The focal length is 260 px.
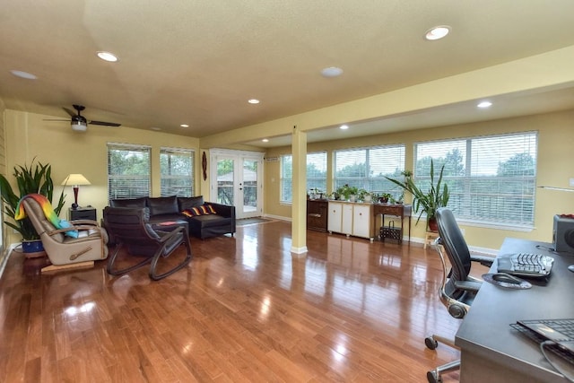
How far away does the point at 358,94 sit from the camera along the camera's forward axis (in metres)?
3.23

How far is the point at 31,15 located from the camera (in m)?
1.73

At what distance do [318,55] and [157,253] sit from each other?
292 centimetres

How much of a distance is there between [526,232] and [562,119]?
70.4 inches

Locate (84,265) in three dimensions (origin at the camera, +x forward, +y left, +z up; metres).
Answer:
(3.58, 2.82, -1.04)

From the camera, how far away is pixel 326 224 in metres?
6.10

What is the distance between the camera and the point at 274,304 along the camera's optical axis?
2572 mm

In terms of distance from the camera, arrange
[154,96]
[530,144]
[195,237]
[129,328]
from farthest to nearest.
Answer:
[195,237] → [530,144] → [154,96] → [129,328]

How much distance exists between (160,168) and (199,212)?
1558 mm

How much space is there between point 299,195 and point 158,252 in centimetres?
228

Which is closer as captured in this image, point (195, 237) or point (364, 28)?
point (364, 28)

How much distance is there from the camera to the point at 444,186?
15.2 ft

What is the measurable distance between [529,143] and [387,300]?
3.72 metres

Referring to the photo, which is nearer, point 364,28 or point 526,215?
point 364,28

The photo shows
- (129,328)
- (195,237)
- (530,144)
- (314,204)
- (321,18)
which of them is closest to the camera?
(321,18)

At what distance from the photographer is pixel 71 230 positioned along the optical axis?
3445 mm

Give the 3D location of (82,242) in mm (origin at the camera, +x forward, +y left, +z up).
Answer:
(3516, 2801, -702)

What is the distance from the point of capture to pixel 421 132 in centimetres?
512

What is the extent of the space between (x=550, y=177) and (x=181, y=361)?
17.9ft

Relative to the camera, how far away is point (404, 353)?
187cm

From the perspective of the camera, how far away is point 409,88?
2.93 m

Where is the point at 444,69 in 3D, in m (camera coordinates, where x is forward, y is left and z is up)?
(2.48, -1.52, 1.18)

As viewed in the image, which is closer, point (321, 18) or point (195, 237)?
point (321, 18)
